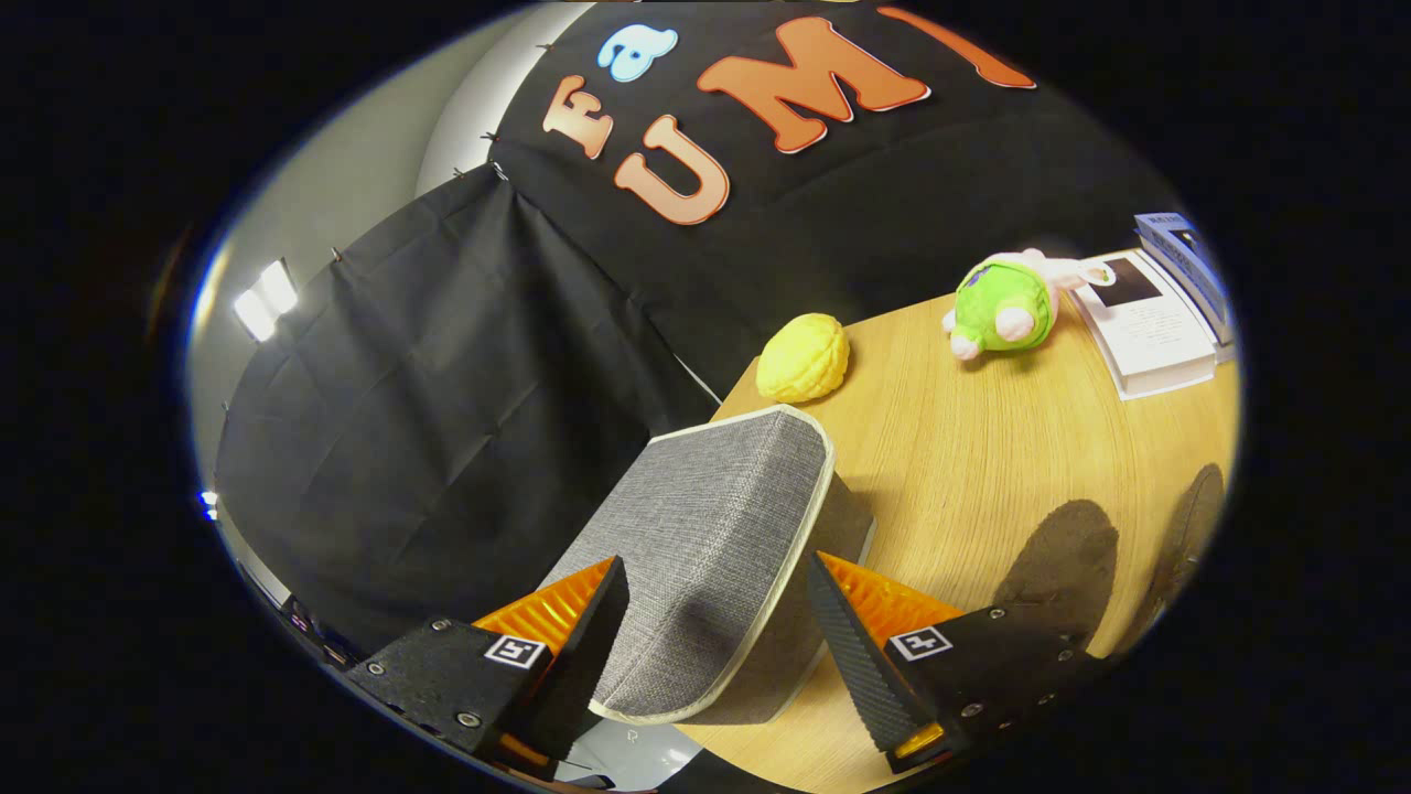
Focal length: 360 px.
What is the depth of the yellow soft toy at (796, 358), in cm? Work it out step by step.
Actual span ≈ 14.0 cm
Edge pixels: (760, 358), (848, 358)
Span in the image = 848 − 760 = 88 px
Distance = focal length × actual span ÷ span in the image = 360 × 14.0 ÷ 88 = 57.3 cm
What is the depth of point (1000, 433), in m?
0.277
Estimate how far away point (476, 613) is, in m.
0.699
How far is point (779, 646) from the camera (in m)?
0.200
